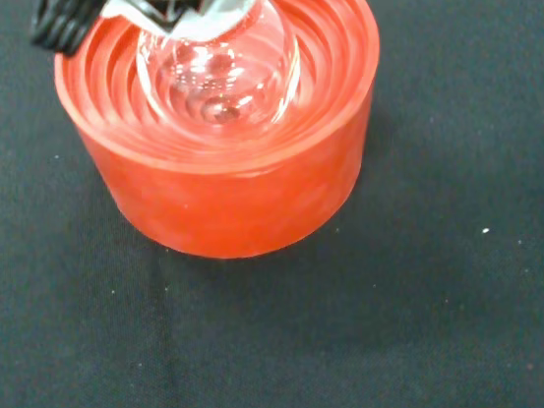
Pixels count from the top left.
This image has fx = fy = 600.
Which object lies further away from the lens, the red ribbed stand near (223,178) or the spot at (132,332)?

The spot at (132,332) is the more distant one.

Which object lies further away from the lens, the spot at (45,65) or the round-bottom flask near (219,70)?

The spot at (45,65) is the more distant one.

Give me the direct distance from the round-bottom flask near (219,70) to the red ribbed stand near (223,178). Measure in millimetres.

Looks like 37mm.

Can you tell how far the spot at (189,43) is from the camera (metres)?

Maybe 0.171m.

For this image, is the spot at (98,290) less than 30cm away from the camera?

Yes

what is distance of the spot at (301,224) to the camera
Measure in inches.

7.5in from the camera.

